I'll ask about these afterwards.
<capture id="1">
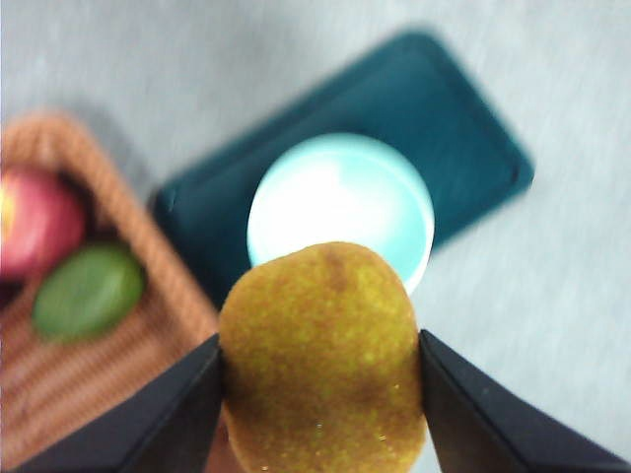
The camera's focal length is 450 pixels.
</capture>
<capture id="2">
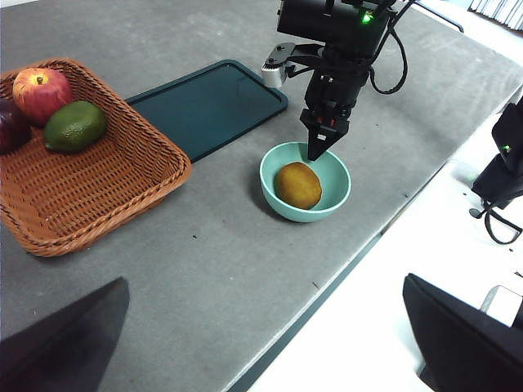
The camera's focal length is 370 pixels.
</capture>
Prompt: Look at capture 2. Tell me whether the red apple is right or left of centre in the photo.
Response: left

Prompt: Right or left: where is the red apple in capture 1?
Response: left

